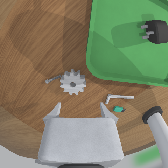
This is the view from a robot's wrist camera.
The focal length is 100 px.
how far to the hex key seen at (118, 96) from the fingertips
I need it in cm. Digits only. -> 12.9
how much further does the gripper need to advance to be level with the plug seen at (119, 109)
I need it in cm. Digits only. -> 6.7
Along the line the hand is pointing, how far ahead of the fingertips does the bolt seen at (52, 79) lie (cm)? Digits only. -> 7.3
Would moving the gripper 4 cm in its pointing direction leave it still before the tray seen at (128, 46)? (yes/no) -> Yes
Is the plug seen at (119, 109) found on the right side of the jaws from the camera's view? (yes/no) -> Yes
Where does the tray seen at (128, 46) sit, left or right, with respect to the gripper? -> right
